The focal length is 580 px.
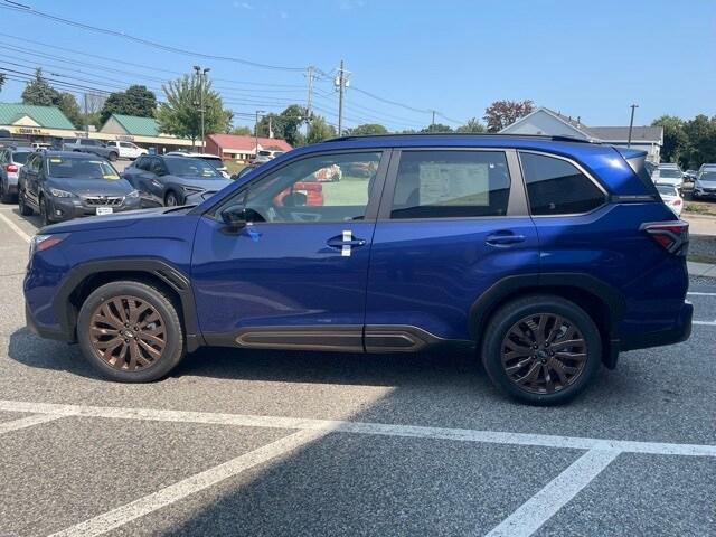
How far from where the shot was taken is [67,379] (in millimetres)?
4352

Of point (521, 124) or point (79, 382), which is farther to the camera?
point (521, 124)

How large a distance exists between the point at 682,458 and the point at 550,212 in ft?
5.48

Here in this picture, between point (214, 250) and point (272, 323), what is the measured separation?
65cm

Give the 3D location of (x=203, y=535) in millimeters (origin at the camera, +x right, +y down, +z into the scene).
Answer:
(-693, 1194, 2588)

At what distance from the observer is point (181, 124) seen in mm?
54031

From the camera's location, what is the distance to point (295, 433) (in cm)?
356

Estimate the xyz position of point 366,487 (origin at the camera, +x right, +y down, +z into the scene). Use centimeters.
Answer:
(4, 113, 299)

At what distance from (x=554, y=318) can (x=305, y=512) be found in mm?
2096

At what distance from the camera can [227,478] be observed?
10.0 ft

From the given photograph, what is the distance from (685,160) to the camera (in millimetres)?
78375

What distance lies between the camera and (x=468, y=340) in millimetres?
3961

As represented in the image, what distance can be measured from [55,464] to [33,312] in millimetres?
1613

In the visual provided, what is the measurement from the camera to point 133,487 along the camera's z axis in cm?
296

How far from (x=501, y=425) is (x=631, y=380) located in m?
1.48

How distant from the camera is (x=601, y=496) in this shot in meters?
2.93

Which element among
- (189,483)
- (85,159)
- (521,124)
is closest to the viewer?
(189,483)

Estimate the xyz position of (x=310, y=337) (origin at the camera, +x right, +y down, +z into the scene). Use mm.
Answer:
(-329, 476, 4004)

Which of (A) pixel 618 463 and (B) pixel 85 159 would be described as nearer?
(A) pixel 618 463

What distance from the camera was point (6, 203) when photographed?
1686cm

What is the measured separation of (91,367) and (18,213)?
39.4ft

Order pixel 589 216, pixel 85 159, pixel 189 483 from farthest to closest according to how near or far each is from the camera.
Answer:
pixel 85 159 > pixel 589 216 > pixel 189 483

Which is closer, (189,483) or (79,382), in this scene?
(189,483)
